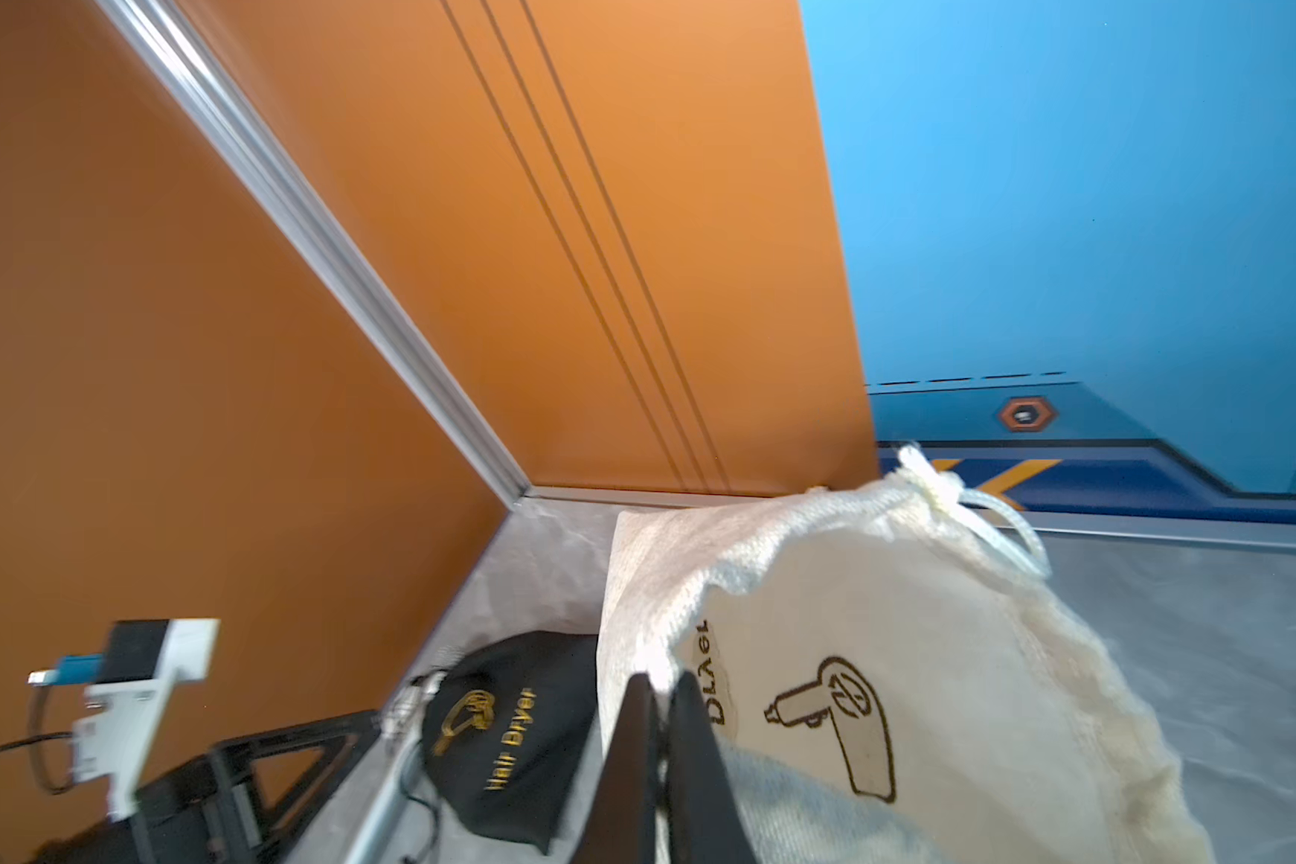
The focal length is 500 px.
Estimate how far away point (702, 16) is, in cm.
36.0
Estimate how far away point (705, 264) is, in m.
0.49
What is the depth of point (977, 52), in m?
0.32
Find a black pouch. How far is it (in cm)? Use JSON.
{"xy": [508, 718], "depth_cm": 49.6}
